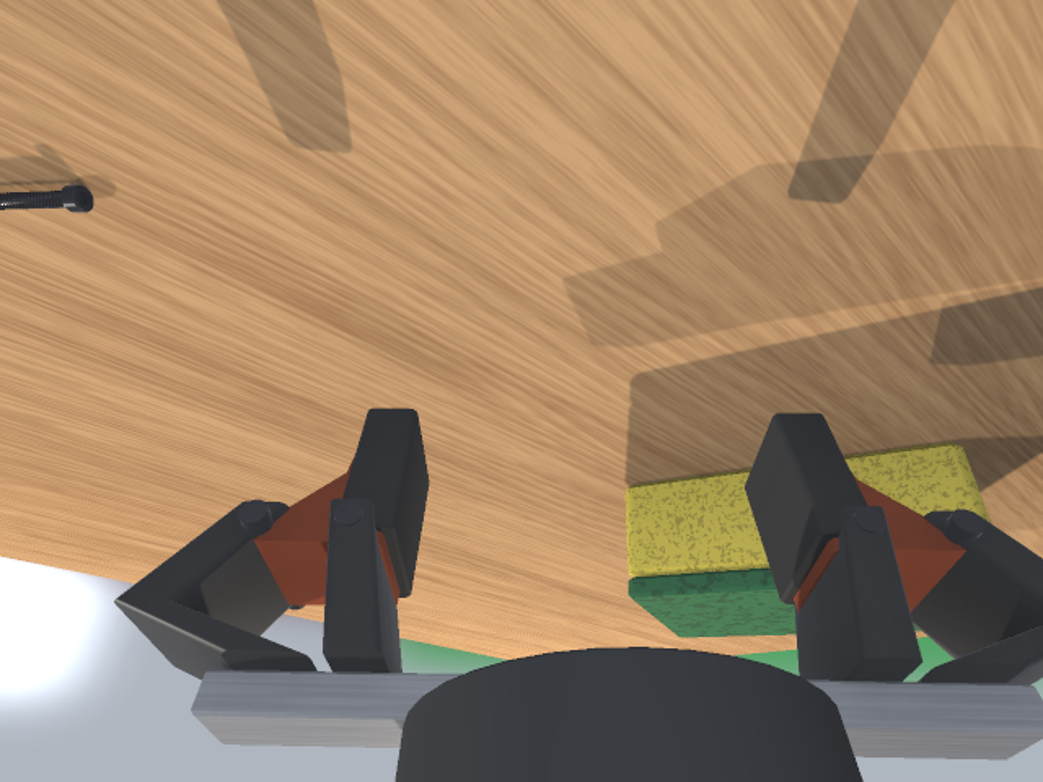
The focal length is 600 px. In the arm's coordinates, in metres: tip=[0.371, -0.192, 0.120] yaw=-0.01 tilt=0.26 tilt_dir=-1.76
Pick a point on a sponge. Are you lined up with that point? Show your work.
Sponge: at (721, 549)
Going straight down, the gripper lands at: (589, 342)
Offset right in the picture: about 0.044 m
Offset up in the picture: about -0.063 m
Picture right, in the arm's axes = (cos(yaw), sin(yaw)) = (cos(-0.01), sin(-0.01)) = (1.000, -0.010)
Picture up, in the arm's axes = (-sin(yaw), cos(yaw)) = (0.010, 1.000)
Move = offset right * picture right + offset up * picture up = 0.044 * (1.000, -0.010) + (-0.063) * (0.010, 1.000) = (0.043, -0.063) m
Goal = tip + move = (0.371, -0.192) + (0.043, -0.063) = (0.414, -0.255) m
Distance to move = sqrt(0.043^2 + (-0.063)^2) = 0.076 m
Lined up (within 0.02 m)? 0.076 >= 0.02, so no
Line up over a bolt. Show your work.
Bolt: at (49, 199)
Going straight down, the gripper lands at: (589, 342)
Offset right in the picture: about -0.097 m
Offset up in the picture: about 0.039 m
Picture right, in the arm's axes = (cos(yaw), sin(yaw)) = (cos(-0.01), sin(-0.01)) = (1.000, -0.010)
Picture up, in the arm's axes = (-sin(yaw), cos(yaw)) = (0.010, 1.000)
Move = offset right * picture right + offset up * picture up = -0.097 * (1.000, -0.010) + 0.039 * (0.010, 1.000) = (-0.097, 0.040) m
Goal = tip + move = (0.371, -0.192) + (-0.097, 0.040) = (0.274, -0.152) m
Distance to move = sqrt((-0.097)^2 + 0.040^2) = 0.105 m
Lined up before the move (within 0.02 m)? 0.105 >= 0.02, so no
